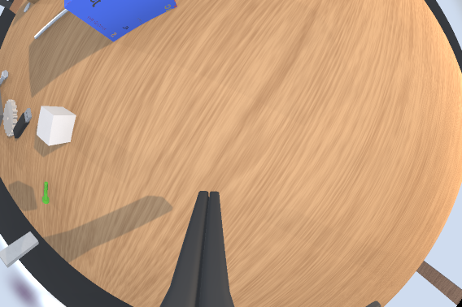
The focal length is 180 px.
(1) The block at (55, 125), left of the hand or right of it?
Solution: left
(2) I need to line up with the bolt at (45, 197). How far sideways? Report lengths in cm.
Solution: left by 19.3
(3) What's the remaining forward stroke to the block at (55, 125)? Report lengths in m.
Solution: 0.011
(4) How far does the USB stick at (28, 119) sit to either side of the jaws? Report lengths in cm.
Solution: left by 21.2
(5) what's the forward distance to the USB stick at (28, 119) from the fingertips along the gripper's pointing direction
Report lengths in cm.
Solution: 2.8
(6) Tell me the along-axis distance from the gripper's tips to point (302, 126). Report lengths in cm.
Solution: 3.7
